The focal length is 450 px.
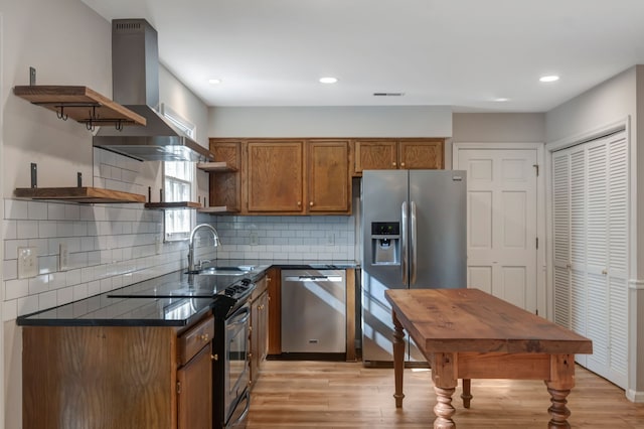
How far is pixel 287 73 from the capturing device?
3584mm

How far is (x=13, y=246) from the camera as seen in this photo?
1.84 metres

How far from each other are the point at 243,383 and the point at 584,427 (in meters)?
2.23

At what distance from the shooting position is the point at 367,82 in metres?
3.82

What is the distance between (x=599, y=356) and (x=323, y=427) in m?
2.62

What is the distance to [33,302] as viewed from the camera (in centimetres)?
194

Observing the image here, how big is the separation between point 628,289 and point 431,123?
2.27 metres

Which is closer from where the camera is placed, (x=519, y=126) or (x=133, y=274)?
(x=133, y=274)

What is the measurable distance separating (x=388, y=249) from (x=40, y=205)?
2.94 m

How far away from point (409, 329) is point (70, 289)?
5.55ft

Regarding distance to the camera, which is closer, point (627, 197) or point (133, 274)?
point (133, 274)

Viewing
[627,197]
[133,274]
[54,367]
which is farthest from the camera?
[627,197]

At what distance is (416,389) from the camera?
3.63 meters

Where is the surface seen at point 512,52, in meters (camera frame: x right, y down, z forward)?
(1.33, -1.13, 3.16)

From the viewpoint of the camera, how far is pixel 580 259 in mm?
4273

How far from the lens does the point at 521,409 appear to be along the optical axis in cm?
325

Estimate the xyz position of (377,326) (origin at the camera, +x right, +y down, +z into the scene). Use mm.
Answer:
(518, 1041, 4207)

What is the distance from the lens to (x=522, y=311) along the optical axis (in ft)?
8.16

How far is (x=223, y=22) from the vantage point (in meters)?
2.67

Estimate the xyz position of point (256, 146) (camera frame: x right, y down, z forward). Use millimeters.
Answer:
(-675, -696, 4645)

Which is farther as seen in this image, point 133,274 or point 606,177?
point 606,177

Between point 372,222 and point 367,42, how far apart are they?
172 cm

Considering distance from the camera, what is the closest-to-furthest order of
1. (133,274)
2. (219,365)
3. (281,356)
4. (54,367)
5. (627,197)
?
1. (54,367)
2. (219,365)
3. (133,274)
4. (627,197)
5. (281,356)
